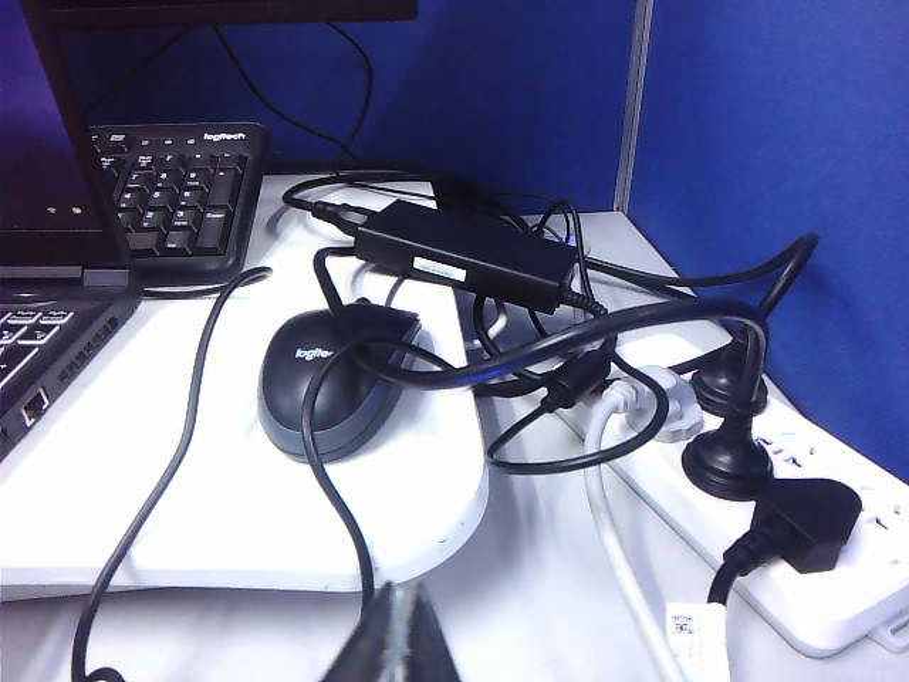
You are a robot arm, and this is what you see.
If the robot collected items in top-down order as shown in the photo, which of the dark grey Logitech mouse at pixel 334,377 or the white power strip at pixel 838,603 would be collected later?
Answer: the white power strip
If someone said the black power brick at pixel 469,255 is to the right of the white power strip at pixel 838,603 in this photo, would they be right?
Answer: no
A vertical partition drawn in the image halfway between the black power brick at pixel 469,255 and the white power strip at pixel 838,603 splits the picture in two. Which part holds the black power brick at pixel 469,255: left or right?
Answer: left
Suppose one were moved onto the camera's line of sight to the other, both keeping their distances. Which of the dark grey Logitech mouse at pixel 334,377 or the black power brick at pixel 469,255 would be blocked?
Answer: the black power brick
